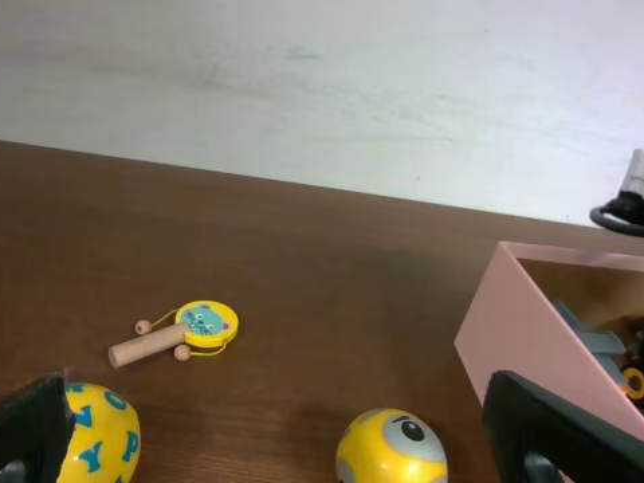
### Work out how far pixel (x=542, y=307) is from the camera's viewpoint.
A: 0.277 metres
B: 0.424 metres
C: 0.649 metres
A: 0.277 metres

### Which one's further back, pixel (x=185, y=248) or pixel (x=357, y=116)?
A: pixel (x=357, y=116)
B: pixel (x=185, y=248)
A: pixel (x=357, y=116)

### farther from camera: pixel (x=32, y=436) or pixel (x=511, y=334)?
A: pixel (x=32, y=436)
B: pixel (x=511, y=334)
B: pixel (x=511, y=334)

